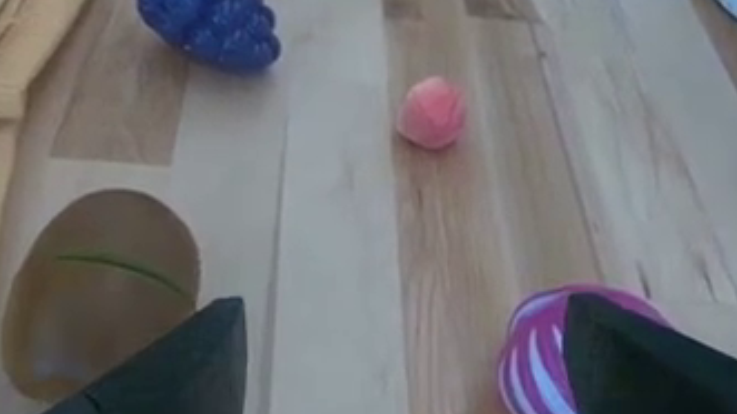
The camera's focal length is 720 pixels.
I'd like the distance from the camera to the spot at pixel (531, 366). (Unit: cm)

20.7 cm.

What is the Euclidean distance between the spot at pixel (163, 10) and the spot at pixel (468, 259)? (Unit: cm)

15.6 cm.

What depth does the camera see the spot at pixel (468, 259) at? (Unit: cm)

27.1 cm.

Estimate how far from the lens the spot at pixel (715, 179) is. (Unit: cm)

31.9 cm.

